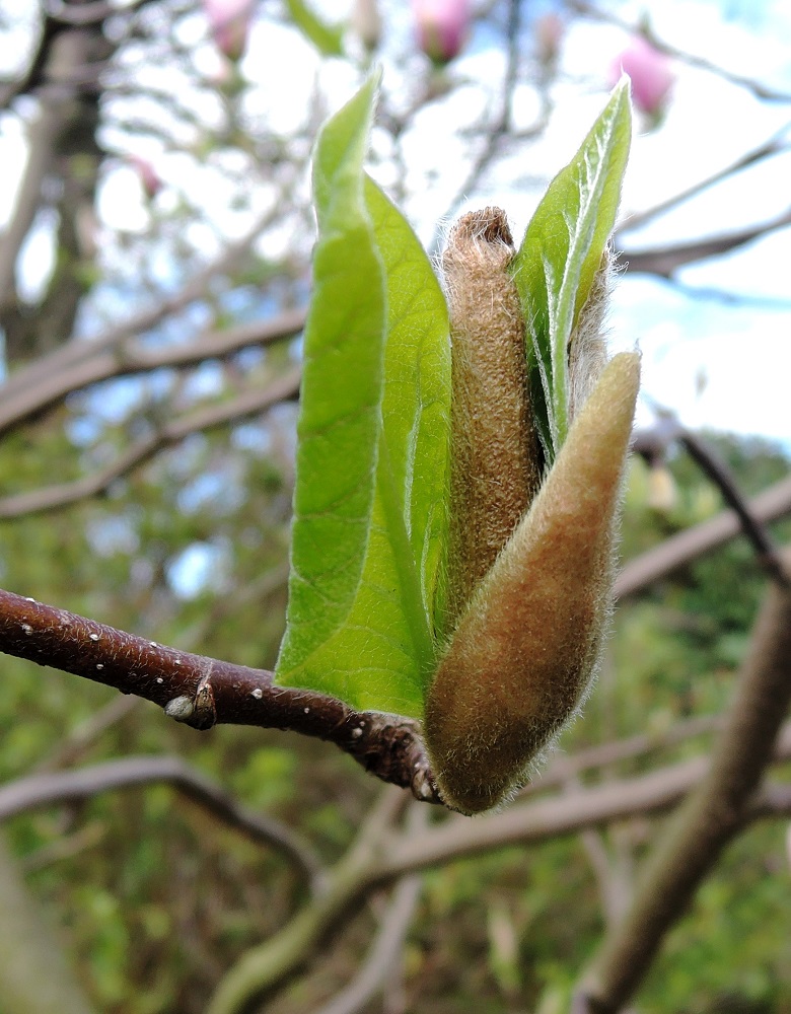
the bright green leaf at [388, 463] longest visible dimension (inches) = 1.6
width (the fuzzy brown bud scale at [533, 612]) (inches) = 0.3
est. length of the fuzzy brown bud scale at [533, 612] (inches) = 1.3
